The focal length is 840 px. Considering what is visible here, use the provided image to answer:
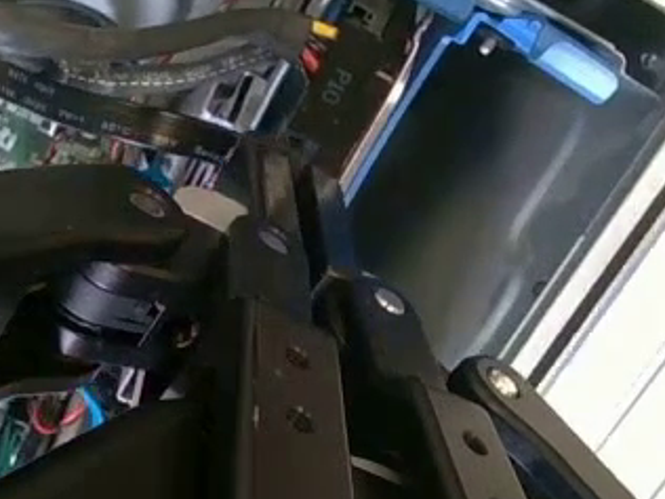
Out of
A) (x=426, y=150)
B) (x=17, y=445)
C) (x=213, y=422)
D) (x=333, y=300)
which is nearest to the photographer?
(x=213, y=422)

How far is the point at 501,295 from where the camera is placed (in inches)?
7.74

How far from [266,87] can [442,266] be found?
0.265 ft

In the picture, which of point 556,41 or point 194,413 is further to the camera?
point 556,41

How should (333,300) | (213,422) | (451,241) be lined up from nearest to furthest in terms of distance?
1. (213,422)
2. (333,300)
3. (451,241)

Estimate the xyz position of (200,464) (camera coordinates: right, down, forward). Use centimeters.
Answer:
(-1.3, 2.2, 8.4)

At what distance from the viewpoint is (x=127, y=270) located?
104 millimetres

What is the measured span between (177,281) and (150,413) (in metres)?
0.025

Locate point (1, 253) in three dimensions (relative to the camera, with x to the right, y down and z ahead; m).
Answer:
(-0.036, 0.000, 0.087)

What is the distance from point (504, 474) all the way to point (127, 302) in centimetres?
5.0

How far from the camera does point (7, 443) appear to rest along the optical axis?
302mm

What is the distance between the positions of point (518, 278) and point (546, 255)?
1.0 cm

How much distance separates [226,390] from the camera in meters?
0.088

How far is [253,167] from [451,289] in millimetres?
88

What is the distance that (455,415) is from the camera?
10.1 cm

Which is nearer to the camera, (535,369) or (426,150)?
(535,369)

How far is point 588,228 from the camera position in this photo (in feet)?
0.564

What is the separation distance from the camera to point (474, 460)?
0.308 feet

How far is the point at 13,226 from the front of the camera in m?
0.092

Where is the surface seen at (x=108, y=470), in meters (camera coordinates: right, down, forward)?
(-0.021, 0.021, 0.077)

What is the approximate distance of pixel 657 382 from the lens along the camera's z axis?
376 millimetres

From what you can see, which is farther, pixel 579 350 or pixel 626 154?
pixel 579 350

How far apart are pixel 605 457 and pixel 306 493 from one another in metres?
0.340
